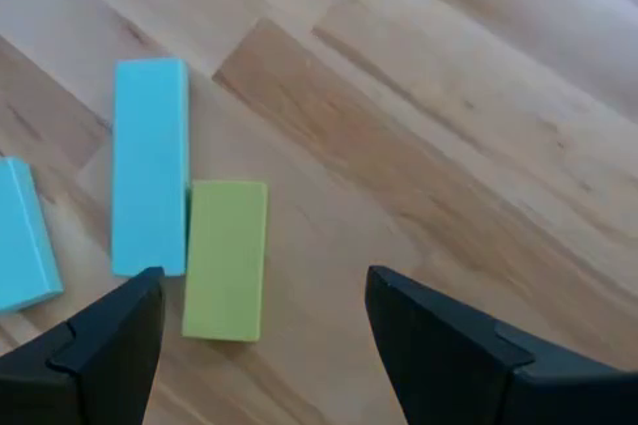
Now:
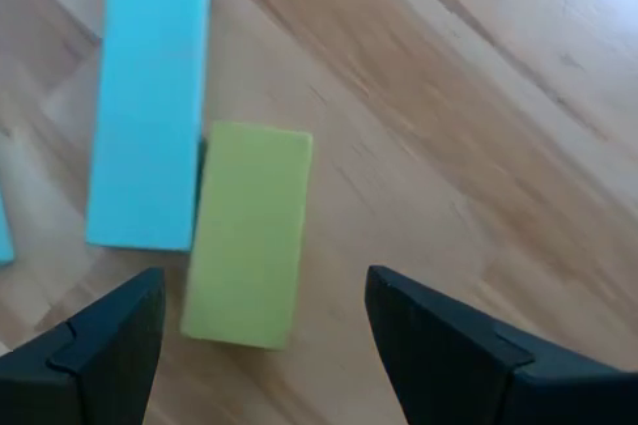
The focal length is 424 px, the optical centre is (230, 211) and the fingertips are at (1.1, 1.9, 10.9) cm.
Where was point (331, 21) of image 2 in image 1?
[280, 95]
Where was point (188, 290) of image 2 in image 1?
[185, 304]
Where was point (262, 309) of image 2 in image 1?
[237, 311]
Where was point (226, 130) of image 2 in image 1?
[203, 185]
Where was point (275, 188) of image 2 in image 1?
[241, 225]
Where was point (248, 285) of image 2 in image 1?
[227, 295]
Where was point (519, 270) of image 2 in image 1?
[443, 270]
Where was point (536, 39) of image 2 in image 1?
[442, 93]
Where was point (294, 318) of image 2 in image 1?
[263, 316]
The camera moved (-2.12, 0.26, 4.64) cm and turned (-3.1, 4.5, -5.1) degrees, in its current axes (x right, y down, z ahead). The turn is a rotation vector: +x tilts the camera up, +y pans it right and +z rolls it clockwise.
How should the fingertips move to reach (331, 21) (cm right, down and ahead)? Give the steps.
Same point in image 1: (280, 95)
Lens distortion: small
With the camera's turn undone = (280, 95) rotated by (3.1, -4.5, 5.1) degrees = (258, 74)
Shift in x = 258 - 331 = -73 px
Pixels from centre = 258 - 230 = 28 px
Depth = (focal length * move right - pixels from centre * move ahead) / shift = (424 * (-2.12) - 28 * 4.64) / (-73) = (-898.88 - 129.92) / (-73) = -1028.8 / (-73) = 14.1 cm
Right of the camera = (x - centre x) * depth / focal length = (331 - 230) * 14.1 / 424 = 3.4 cm
Down from the camera = (y - centre y) * depth / focal length = (21 - 211) * 14.1 / 424 = -6.3 cm
Offset = (right, down, depth) - fingertips = (3.4, -6.3, 14.1) - (1.1, 1.9, 10.9) = (2.3, -8.2, 3.2) cm
Between the fingers? no
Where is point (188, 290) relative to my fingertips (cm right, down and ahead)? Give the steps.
Same point in image 1: (185, 304)
Lens distortion: small
With the camera's turn undone = (185, 304) rotated by (3.1, -4.5, 5.1) degrees = (145, 275)
Shift in x = 145 - 188 = -43 px
Pixels from centre = 145 - 230 = -85 px
Depth = (focal length * move right - pixels from centre * move ahead) / shift = (424 * (-2.12) - (-85) * 4.64) / (-43) = (-898.88 - (-394.4)) / (-43) = -504.48 / (-43) = 11.7 cm
Right of the camera = (x - centre x) * depth / focal length = (188 - 230) * 11.7 / 424 = -1.2 cm
Down from the camera = (y - centre y) * depth / focal length = (290 - 211) * 11.7 / 424 = 2.2 cm
Offset = (right, down, depth) - fingertips = (-1.2, 2.2, 11.7) - (1.1, 1.9, 10.9) = (-2.3, 0.3, 0.8) cm
Between the fingers? maybe
